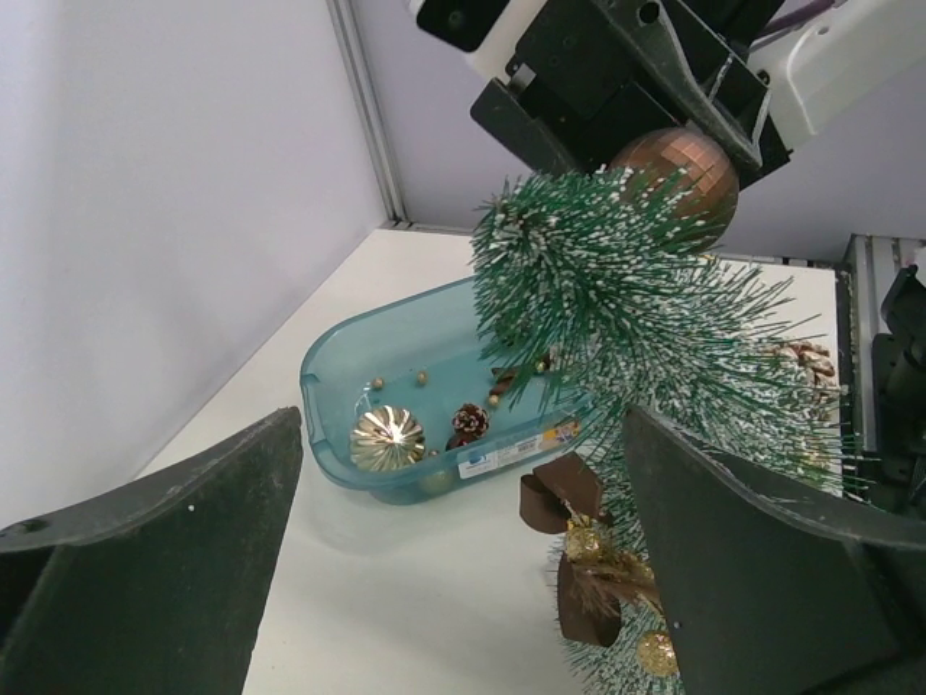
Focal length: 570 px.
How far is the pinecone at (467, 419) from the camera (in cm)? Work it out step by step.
True size ≈ 3.8 cm
Edge pixels: (454, 415), (488, 426)
Size in the image = √((488 − 454)² + (426 − 415)²) = 36 px
Depth = focal length × true size ÷ size in the image = 570 × 3.8 ÷ 36 = 60.2 cm
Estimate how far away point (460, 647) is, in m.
0.45
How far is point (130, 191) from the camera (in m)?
0.60
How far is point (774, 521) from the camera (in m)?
0.08
